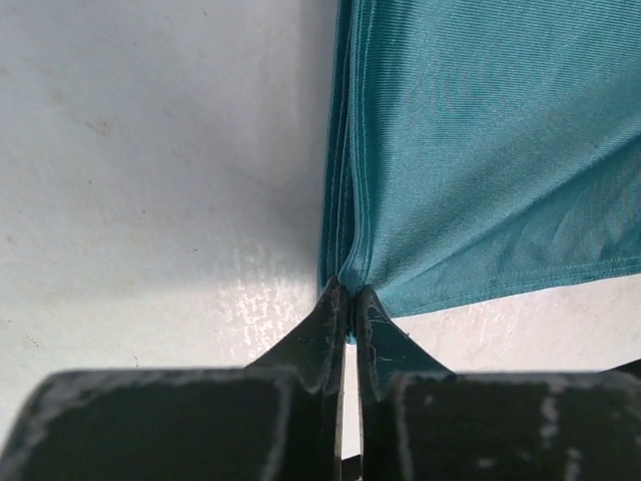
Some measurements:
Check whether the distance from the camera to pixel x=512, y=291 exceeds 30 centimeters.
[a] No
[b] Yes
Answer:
[a] No
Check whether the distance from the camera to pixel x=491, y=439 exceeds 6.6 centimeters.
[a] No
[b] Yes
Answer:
[a] No
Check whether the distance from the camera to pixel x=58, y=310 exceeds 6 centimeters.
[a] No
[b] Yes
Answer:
[b] Yes
